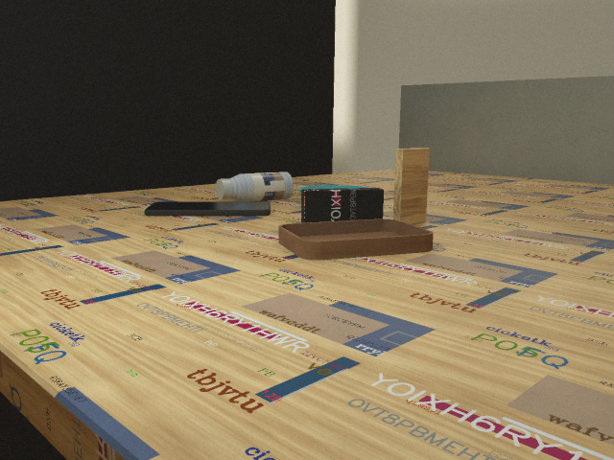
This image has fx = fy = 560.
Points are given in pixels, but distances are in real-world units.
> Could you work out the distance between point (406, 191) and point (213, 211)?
Approximately 9.5 inches.
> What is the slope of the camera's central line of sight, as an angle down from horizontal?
Approximately 11 deg.
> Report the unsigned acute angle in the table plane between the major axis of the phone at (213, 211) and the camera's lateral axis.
Approximately 4 deg.
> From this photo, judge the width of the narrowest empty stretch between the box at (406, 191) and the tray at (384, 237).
Approximately 2.0 inches.
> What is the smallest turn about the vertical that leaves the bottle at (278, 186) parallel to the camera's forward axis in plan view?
Approximately 58 deg.
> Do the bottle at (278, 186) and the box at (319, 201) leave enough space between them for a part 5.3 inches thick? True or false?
True.
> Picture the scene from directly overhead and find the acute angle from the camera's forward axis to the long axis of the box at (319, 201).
Approximately 76 deg.
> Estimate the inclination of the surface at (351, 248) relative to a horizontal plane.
Approximately 90 deg.
